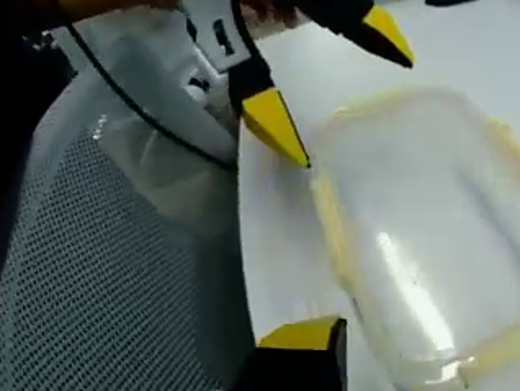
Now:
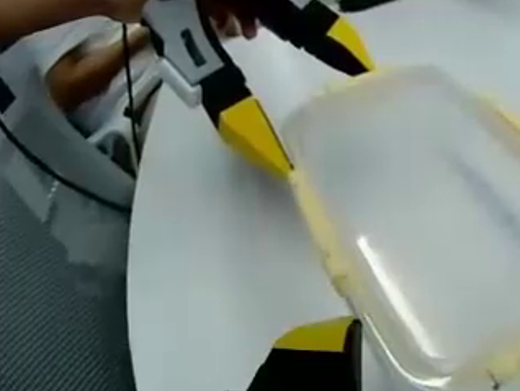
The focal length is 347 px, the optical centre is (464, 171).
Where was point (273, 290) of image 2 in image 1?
[422, 234]
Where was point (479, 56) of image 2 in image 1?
out of view
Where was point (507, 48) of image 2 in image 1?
out of view
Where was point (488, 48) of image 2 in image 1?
out of view
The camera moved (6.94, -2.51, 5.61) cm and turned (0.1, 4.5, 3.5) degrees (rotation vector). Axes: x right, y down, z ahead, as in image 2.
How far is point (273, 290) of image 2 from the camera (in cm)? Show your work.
In image 1: (422, 234)
Lens distortion: too large to triangulate
Depth ≈ 17.6 cm
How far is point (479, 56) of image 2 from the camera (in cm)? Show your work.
In image 1: out of view, so can't triangulate
Depth ≈ 36.7 cm
